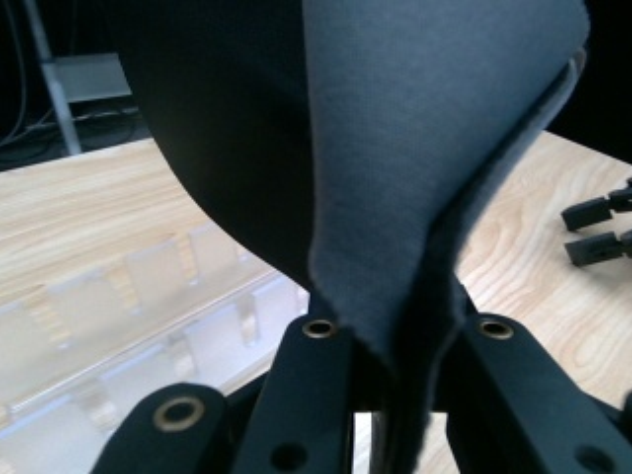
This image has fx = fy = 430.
what is distance between pixel (297, 332) and pixel (601, 180)
(in cm)
55.3 cm
Need depth of pixel (297, 332) from the camera. (in cm)
7.7 cm
Camera distance of pixel (601, 180)? (in cm)
49.5 cm
What is the depth value of pixel (188, 364)? (in cm)
21.6 cm
